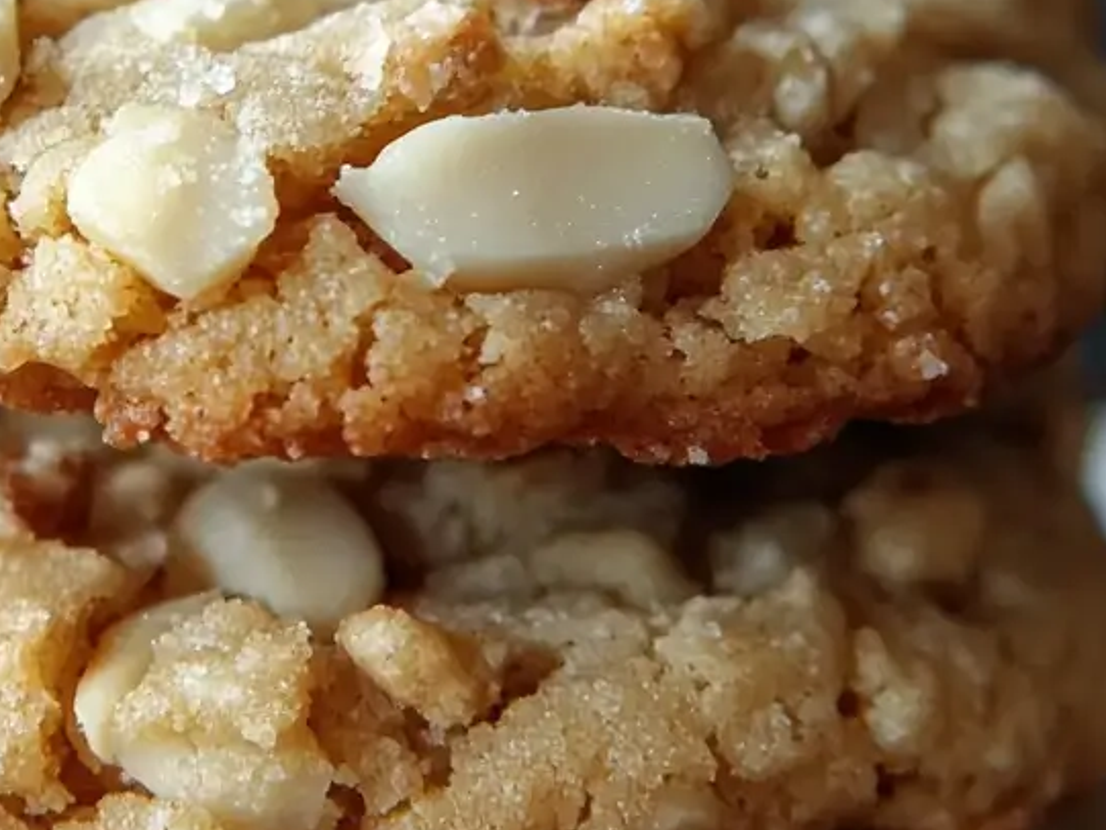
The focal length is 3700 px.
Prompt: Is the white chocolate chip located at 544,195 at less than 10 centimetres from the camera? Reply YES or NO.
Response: NO

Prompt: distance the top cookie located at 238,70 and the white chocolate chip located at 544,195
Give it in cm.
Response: Looks like 1.3 centimetres.

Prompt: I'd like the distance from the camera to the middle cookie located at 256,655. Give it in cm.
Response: Estimated at 14.4 centimetres.

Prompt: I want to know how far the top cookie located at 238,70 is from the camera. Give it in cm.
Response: About 14.3 centimetres.

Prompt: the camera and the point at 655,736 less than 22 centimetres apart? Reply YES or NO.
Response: YES

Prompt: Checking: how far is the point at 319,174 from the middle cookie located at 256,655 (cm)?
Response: Around 1.9 centimetres.

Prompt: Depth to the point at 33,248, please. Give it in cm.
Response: Approximately 14.1 centimetres.

